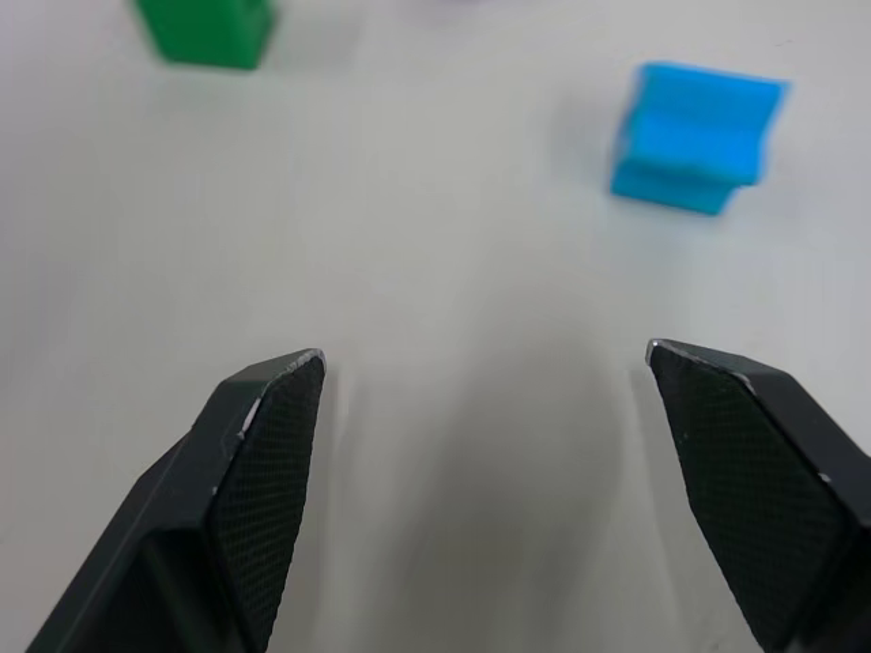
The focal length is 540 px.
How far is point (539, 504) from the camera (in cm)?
10.0
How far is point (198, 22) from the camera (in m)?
0.142
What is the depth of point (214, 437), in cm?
6.5
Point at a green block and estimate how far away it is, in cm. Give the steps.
Position in the image: (204, 29)
Edges: (149, 35), (271, 35)
Span in pixels = 271 - 149 = 122 px
Physical span ≈ 3.4 cm
Depth = focal length × physical span / span in pixels = 540 × 3.4 / 122 = 15.0 cm
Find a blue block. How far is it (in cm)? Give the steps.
Position in the image: (697, 136)
Edges: (622, 123), (767, 152)
Span in pixels = √((767 - 622)² + (152 - 123)²) = 148 px
Physical span ≈ 3.1 cm
Depth = focal length × physical span / span in pixels = 540 × 3.1 / 148 = 11.3 cm
